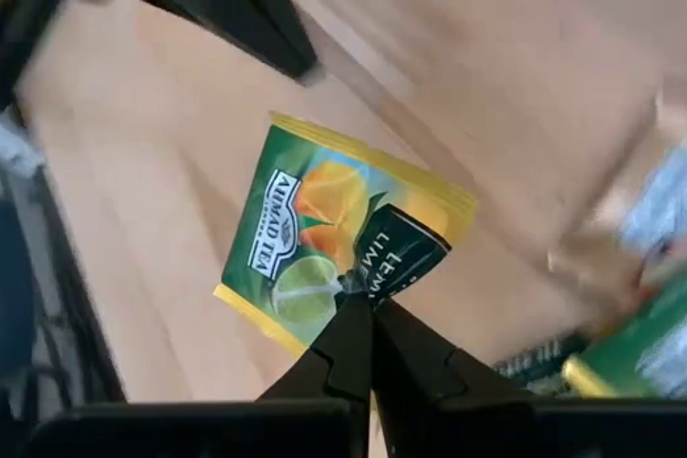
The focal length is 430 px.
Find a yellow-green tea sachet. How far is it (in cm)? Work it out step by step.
Position in the image: (305, 244)
Endpoints: (291, 353), (379, 151)
Apparent span = sqrt((379 - 291)**2 + (353 - 151)**2) = 220 px
True span ~ 6.1 cm
Depth = focal length * true span / apparent span = 430 * 6.1 / 220 = 11.9 cm
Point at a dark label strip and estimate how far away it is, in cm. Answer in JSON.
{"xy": [395, 253], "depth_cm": 10.4}
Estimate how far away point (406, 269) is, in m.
0.10
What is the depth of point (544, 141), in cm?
14.9
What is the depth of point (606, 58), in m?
0.14
